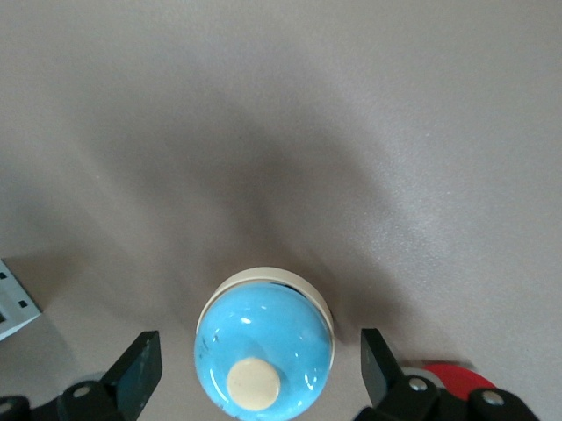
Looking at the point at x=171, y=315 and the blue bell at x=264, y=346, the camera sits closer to the blue bell at x=264, y=346.
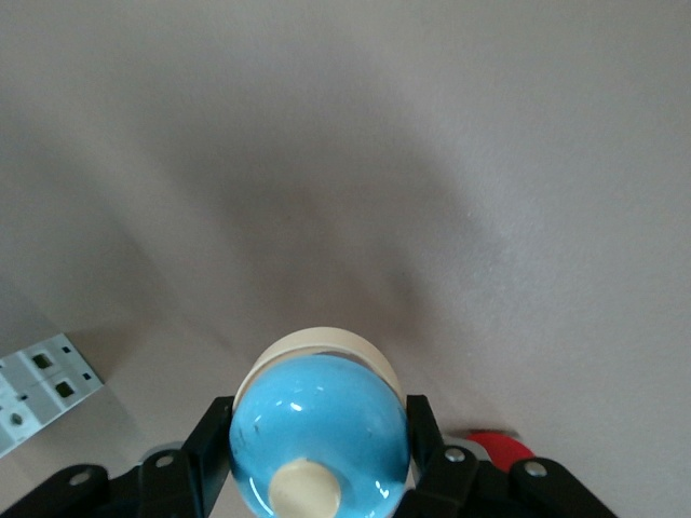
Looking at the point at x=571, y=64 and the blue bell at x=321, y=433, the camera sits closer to the blue bell at x=321, y=433.
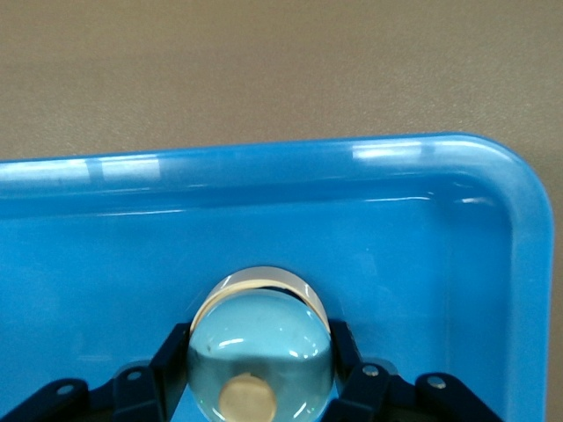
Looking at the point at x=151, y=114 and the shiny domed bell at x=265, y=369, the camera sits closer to the shiny domed bell at x=265, y=369.
